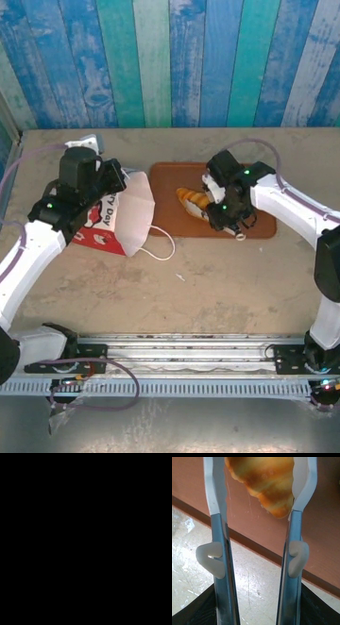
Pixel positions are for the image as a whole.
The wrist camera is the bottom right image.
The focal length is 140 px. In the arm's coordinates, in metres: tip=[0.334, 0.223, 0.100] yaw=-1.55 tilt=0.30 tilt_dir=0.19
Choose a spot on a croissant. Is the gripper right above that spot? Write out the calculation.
Croissant: pixel (264, 483)
Spot straight below the gripper: (260, 554)
Error right in the picture ≈ 0.004 m
Error up in the picture ≈ 0.080 m
Picture right, in the arm's axes = (cos(yaw), sin(yaw)) = (cos(-1.55), sin(-1.55)) = (0.021, -1.000)
Picture up, in the arm's axes = (-sin(yaw), cos(yaw)) = (1.000, 0.021)
Move = error right · picture right + error up · picture up = 0.004 · (0.021, -1.000) + 0.080 · (1.000, 0.021) = (0.080, -0.002) m
Goal = tip + move = (0.334, 0.223) + (0.080, -0.002) = (0.414, 0.221) m
Length of the move = √(0.080² + (-0.002)²) = 0.080 m
Lined up (within 0.02 m)? 0.080 ≥ 0.02, so no
